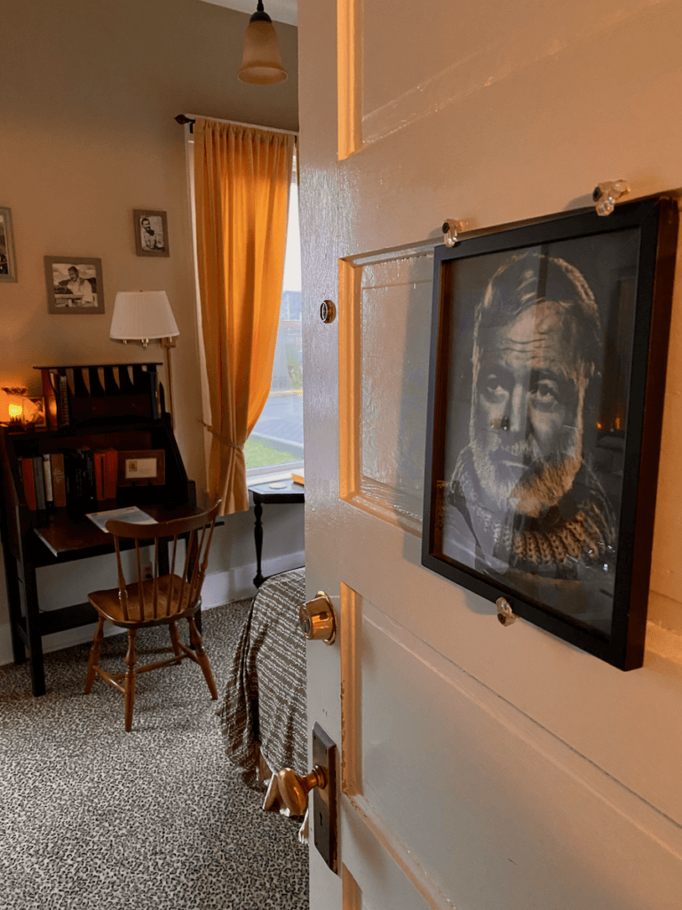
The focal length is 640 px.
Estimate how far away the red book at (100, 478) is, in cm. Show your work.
Endpoints: (99, 450), (100, 501)
True span ≈ 24.7 cm
Apparent span = sqrt((100 - 99)^2 + (501 - 450)^2) = 51 px
Depth = focal length * true span / apparent span = 640 * 24.7 / 51 = 310.0 cm
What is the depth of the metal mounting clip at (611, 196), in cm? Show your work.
Endpoints: (625, 181), (597, 214)
True span ≈ 2.5 cm
Apparent span = sqrt((625 - 597)^2 + (214 - 181)^2) = 43 px
Depth = focal length * true span / apparent span = 640 * 2.5 / 43 = 37.2 cm
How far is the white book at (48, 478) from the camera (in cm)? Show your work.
Endpoints: (46, 454), (50, 503)
True span ≈ 23.3 cm
Apparent span = sqrt((50 - 46)^2 + (503 - 454)^2) = 49 px
Depth = focal length * true span / apparent span = 640 * 23.3 / 49 = 304.3 cm
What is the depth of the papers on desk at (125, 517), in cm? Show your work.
Endpoints: (86, 513), (156, 522)
True span ≈ 32.0 cm
Apparent span = sqrt((156 - 86)^2 + (522 - 513)^2) = 71 px
Depth = focal length * true span / apparent span = 640 * 32.0 / 71 = 288.5 cm
